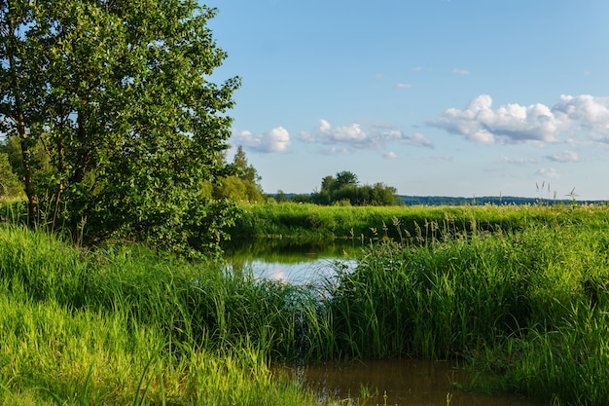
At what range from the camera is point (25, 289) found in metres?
6.42

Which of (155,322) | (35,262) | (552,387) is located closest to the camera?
(552,387)

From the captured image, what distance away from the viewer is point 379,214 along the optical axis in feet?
85.8

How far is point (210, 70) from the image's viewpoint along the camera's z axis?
1115 cm

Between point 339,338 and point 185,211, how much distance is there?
15.0 ft

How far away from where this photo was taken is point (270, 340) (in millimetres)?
5859

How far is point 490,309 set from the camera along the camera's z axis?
6.42 meters

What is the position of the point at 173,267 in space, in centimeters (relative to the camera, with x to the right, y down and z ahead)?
(-167, 82, 704)

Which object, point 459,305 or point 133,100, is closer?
point 459,305

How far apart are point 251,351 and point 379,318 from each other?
172cm

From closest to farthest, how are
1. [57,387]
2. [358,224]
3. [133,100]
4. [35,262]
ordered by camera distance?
[57,387]
[35,262]
[133,100]
[358,224]

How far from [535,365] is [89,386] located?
12.5 feet

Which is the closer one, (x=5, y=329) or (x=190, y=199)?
(x=5, y=329)

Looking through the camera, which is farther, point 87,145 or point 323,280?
point 87,145

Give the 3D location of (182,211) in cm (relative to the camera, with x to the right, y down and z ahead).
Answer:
(-209, 15, 948)

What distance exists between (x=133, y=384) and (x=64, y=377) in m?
0.48

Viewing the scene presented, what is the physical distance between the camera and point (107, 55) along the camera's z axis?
8984mm

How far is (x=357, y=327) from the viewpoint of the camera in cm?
651

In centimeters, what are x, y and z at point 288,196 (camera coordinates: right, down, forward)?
(-192, -82, 6625)

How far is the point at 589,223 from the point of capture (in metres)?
10.6

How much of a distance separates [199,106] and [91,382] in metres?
7.31

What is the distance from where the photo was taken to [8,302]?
17.9ft

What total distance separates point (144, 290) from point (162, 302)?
0.24 m
